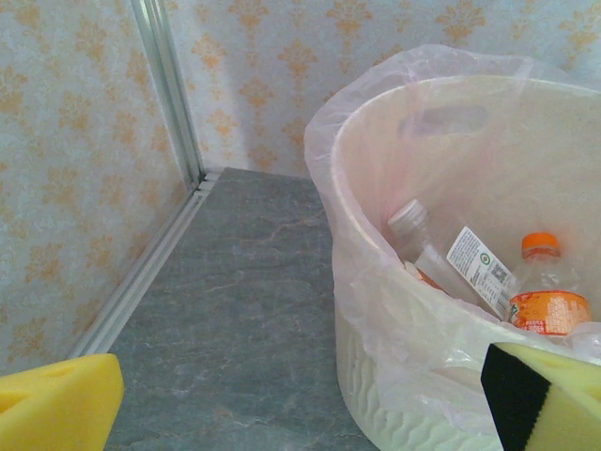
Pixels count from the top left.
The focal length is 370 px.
Of the white label at x=482, y=269 and the pink bag liner at x=324, y=141, the shallower in depth is the pink bag liner.
In this image, the depth of the orange-capped bottle at x=545, y=301 is roughly 31 cm.
The spot at pixel x=577, y=54 sits 46 cm from the camera.
Seen from the camera, the spot at pixel x=338, y=365 lies at a depth of 41 cm.
The spot at pixel x=136, y=79 is at a depth of 55 cm.
The photo places the spot at pixel x=83, y=151 at a depth of 48 cm.
